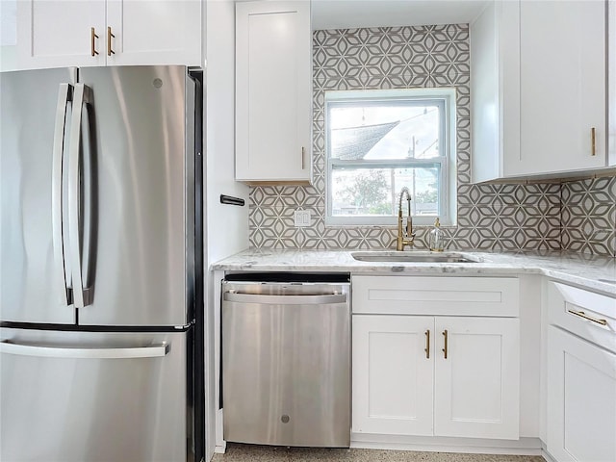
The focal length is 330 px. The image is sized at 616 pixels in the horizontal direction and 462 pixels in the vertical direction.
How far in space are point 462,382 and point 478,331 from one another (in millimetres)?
245

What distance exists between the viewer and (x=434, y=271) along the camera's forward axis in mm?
1477

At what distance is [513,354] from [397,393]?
550 mm

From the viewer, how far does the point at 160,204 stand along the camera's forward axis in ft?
4.33

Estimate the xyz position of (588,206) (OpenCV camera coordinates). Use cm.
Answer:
(164, -14, 190)

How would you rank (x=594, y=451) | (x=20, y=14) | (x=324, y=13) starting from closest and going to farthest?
(x=594, y=451) < (x=20, y=14) < (x=324, y=13)

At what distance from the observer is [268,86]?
184 centimetres

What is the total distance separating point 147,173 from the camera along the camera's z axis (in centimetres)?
132

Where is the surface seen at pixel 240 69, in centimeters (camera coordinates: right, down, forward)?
(-39, -91, 185)

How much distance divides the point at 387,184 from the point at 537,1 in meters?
1.21

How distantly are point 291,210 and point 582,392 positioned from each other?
1.71m

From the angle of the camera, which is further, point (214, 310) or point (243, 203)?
point (243, 203)

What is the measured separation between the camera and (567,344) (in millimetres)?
1311

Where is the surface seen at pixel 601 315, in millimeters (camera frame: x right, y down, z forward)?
(1031, 296, 1146)

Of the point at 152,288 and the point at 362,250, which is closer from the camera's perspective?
the point at 152,288

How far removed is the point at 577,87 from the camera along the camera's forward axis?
57.9 inches

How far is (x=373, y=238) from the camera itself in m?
2.22

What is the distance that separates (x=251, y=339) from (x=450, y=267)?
958 mm

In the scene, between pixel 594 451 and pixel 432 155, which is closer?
pixel 594 451

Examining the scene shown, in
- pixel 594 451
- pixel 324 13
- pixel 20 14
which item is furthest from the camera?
pixel 324 13

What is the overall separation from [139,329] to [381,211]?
5.36ft

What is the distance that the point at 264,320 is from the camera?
4.82 ft

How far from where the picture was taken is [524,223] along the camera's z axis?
2.12 m
